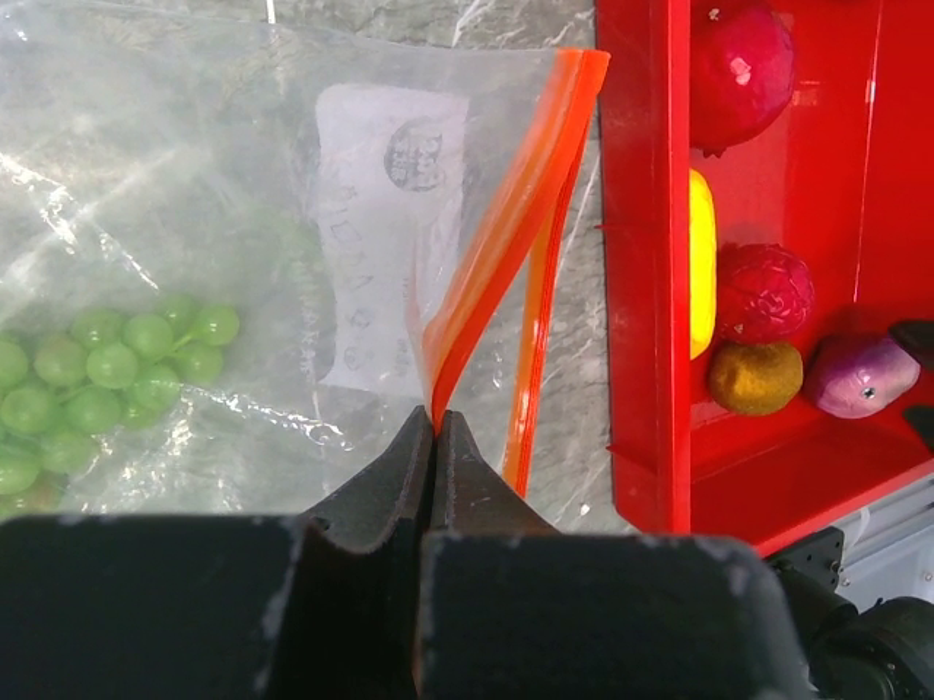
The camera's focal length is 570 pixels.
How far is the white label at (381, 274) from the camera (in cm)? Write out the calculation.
True size ≈ 15.6 cm
Opposite edges: (375, 390), (393, 87)
Size in pixels = √((393 − 375)² + (390 − 87)²) = 304 px
Distance from the camera = focal length × true size / size in pixels = 570 × 15.6 / 304 = 29.2 cm
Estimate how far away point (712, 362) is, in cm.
40.8
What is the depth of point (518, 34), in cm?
30.5
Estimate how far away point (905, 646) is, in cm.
37.9
